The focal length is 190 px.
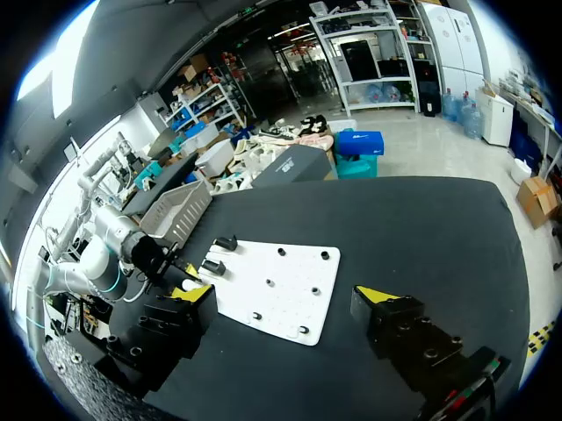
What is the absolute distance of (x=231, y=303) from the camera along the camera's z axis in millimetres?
298

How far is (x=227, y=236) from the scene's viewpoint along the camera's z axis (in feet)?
1.437

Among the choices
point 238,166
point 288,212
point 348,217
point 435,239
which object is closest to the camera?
point 435,239

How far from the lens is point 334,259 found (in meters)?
0.280

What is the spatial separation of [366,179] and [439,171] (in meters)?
1.483

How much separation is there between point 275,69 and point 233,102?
5.005ft

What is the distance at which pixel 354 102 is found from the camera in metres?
2.463

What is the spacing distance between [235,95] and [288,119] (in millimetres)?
1187

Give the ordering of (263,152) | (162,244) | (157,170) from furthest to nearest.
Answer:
(157,170), (263,152), (162,244)

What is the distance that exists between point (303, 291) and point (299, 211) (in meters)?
0.180

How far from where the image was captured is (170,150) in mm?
3159

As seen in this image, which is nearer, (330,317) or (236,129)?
(330,317)

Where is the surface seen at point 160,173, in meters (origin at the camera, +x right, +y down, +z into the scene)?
(-1.416, -0.538, 1.715)

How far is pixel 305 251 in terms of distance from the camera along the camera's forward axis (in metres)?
0.313

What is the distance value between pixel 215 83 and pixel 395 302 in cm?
381.4

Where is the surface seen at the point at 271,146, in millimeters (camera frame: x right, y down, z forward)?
(-79, -448, 1063)

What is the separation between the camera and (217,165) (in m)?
1.697

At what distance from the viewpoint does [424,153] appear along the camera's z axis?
138.5 centimetres

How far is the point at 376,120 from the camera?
214.9 cm

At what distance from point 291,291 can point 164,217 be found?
731 millimetres

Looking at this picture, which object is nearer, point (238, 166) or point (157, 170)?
point (238, 166)

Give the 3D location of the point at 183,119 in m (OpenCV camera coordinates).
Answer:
(-2.517, -2.499, 3.589)

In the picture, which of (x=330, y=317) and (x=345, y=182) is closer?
(x=330, y=317)
